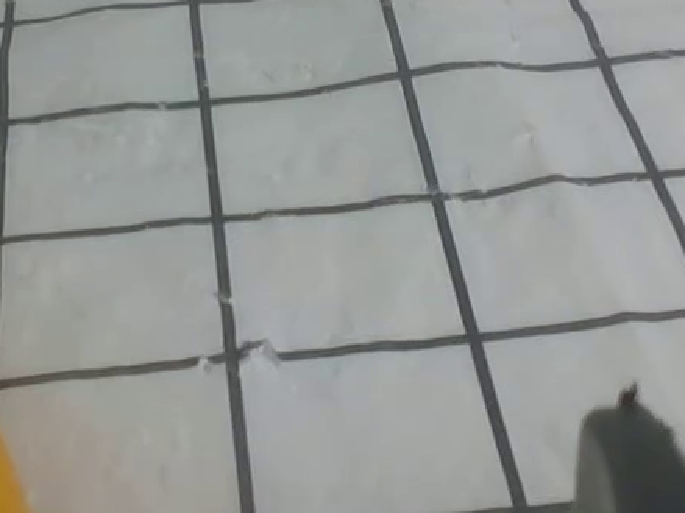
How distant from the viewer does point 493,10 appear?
0.35m

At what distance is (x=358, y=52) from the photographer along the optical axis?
0.34m

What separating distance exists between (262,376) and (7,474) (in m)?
0.06

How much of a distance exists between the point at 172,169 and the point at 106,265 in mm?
32

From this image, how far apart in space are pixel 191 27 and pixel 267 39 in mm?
21

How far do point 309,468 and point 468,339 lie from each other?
42mm

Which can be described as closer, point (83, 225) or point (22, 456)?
point (22, 456)

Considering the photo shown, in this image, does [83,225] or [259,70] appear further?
[259,70]

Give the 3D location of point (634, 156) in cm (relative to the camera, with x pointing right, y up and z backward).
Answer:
(6.2, 2.2, -31.0)

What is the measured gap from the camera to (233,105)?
0.33 meters

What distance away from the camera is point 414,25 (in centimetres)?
34.5

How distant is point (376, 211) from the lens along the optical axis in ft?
0.99

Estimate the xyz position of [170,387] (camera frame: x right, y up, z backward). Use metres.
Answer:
(-0.033, -0.025, -0.270)

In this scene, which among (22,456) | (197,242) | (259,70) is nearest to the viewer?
(22,456)

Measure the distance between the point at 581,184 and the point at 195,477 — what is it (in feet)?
0.35

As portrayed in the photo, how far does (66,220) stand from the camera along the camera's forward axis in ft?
0.99

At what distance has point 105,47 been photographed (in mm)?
344

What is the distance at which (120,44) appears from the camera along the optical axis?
0.34m

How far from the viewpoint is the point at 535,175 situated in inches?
12.10

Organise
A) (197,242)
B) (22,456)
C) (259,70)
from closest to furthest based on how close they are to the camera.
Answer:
(22,456)
(197,242)
(259,70)

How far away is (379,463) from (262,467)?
0.069 ft

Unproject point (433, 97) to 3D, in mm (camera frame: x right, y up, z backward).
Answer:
(21, 37, -327)
